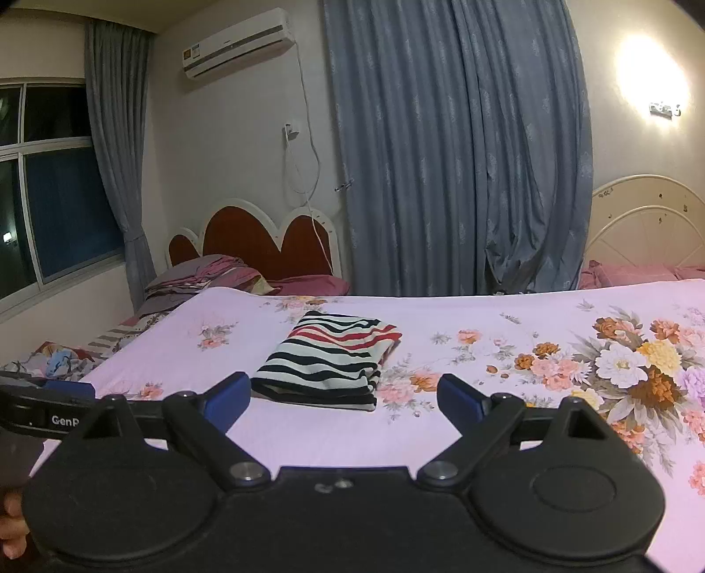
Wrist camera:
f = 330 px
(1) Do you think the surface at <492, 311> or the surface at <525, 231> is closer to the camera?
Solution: surface at <492, 311>
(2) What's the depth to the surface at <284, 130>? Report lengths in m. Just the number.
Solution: 1.82
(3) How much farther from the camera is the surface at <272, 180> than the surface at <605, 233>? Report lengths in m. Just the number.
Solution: 0.50
